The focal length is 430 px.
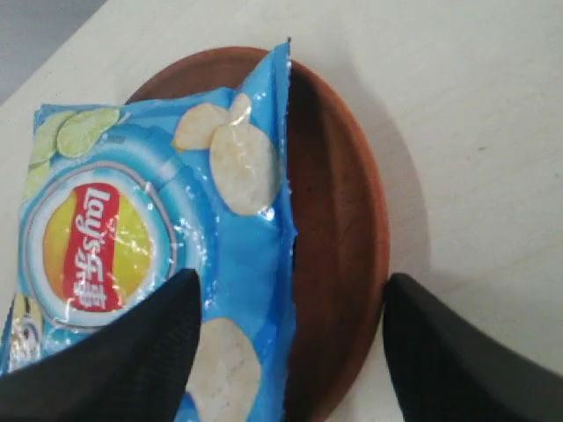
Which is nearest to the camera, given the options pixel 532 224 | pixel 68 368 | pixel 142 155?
pixel 68 368

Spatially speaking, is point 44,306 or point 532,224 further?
point 44,306

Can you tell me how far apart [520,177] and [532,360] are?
0.153ft

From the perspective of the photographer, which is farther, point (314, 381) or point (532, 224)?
point (314, 381)

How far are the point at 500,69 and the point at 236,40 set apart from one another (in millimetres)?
102

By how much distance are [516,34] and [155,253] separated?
0.393 feet

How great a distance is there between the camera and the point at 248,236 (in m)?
0.122

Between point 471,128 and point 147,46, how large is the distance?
154 millimetres

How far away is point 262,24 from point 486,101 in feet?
0.297

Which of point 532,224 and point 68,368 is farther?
point 532,224

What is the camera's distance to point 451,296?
0.122 m

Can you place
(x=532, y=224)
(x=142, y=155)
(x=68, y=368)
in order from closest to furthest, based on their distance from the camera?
(x=68, y=368) < (x=532, y=224) < (x=142, y=155)

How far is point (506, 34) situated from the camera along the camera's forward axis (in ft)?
0.401

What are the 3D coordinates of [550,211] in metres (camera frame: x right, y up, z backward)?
(0.069, -0.004, -0.111)

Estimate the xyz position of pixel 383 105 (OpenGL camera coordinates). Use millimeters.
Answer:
(33, 29, -140)

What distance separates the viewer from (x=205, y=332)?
0.123 metres

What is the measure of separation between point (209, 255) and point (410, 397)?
63 millimetres

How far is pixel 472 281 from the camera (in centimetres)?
12.0

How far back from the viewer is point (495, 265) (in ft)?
0.384

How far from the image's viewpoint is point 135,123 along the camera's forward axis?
0.459 feet

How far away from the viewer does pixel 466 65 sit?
0.127 meters

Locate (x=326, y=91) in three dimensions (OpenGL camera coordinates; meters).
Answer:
(0.016, 0.035, -0.147)

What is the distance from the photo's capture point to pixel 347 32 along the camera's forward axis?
0.150m
